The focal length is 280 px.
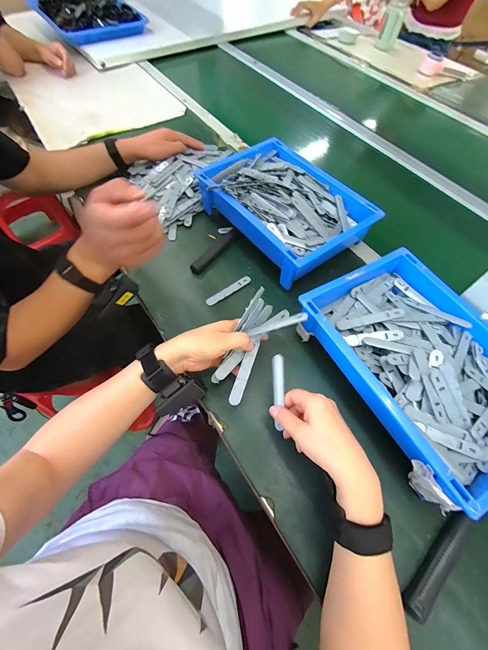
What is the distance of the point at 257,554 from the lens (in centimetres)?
45.7

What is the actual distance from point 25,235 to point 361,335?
192.9 centimetres

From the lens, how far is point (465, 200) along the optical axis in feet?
2.157

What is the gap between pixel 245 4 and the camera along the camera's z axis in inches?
57.22

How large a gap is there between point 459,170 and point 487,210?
1.393 m

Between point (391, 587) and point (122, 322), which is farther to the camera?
point (122, 322)

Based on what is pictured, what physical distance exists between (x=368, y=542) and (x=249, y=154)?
663 millimetres

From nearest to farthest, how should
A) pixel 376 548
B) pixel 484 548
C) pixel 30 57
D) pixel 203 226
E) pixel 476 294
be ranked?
pixel 376 548 < pixel 484 548 < pixel 476 294 < pixel 203 226 < pixel 30 57

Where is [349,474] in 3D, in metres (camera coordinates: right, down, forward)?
(0.107, 0.151, 0.283)

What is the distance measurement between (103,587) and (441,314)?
1.622ft

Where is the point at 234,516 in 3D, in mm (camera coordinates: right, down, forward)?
(-17, 335, 491)

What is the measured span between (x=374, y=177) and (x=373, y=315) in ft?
5.447

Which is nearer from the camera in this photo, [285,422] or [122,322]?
[285,422]

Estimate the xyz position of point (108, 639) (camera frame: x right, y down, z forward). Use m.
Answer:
(-0.089, 0.207, 0.184)

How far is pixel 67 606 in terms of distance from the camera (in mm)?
187

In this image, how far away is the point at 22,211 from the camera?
1471mm

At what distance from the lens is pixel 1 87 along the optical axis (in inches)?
44.77

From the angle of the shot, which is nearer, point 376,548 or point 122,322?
point 376,548

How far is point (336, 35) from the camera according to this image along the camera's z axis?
1.189 meters

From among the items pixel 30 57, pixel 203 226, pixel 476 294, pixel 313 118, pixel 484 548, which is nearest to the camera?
pixel 484 548

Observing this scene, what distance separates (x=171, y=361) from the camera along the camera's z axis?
352 mm

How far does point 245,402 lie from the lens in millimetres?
412

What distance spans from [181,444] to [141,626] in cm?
37.7
